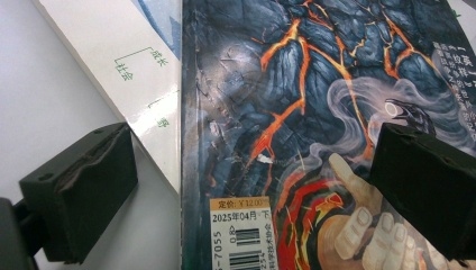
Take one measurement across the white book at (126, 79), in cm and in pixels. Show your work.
Actual size ≈ 3.2 cm
Edges: (104, 97), (168, 48)
Size in the image = sqrt((168 - 104)^2 + (97 - 48)^2) = 81 px
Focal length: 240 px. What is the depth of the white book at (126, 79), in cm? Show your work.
Depth = focal length * actual size / size in the image = 240 * 3.2 / 81 = 9.5 cm
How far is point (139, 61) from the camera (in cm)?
9.8
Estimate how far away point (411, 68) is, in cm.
13.2
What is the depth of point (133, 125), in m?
0.09
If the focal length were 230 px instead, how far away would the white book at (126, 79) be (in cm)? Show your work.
Depth = focal length * actual size / size in the image = 230 * 3.2 / 81 = 9.1 cm
